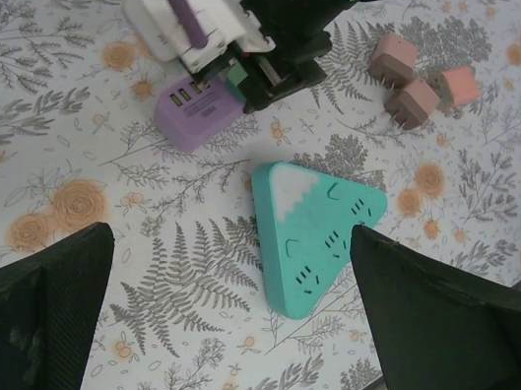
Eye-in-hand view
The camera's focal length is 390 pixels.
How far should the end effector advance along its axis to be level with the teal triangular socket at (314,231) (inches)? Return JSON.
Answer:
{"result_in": 4.0}
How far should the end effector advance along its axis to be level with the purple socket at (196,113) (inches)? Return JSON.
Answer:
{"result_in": 6.6}
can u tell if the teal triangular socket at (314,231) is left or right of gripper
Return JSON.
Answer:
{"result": "right"}
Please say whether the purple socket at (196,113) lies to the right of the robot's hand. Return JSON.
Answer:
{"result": false}
